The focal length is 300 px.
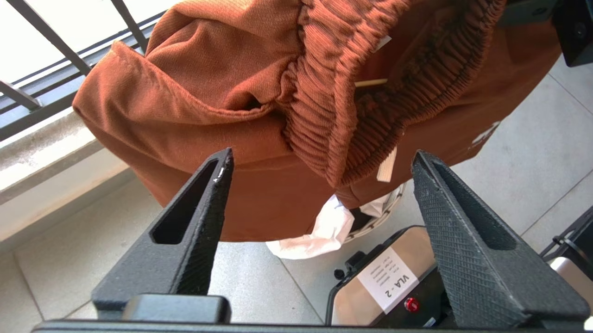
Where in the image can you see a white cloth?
(315, 231)

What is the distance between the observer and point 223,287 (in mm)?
888

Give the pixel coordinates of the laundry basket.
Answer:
(391, 208)

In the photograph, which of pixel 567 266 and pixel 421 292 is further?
pixel 421 292

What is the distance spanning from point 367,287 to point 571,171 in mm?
925

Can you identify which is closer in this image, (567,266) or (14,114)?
(567,266)

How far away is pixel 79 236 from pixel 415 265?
961mm

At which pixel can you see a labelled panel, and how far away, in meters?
(394,282), 0.666 meters

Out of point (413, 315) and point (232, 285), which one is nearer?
point (413, 315)

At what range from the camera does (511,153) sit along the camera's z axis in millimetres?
1055

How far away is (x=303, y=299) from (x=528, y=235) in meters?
0.759

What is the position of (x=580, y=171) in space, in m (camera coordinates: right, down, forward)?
(0.994, 0.004, 1.042)

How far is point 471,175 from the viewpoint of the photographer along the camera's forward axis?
102.6 cm

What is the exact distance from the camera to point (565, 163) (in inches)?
41.35

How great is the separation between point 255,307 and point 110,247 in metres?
0.475

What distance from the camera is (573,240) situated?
473 mm

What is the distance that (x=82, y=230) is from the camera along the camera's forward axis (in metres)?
0.914

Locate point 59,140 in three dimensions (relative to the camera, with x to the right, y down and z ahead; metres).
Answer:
(-0.544, -0.069, 0.684)

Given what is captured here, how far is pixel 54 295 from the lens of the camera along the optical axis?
0.858 meters

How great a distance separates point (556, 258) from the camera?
1.518 feet

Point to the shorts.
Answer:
[370,83]
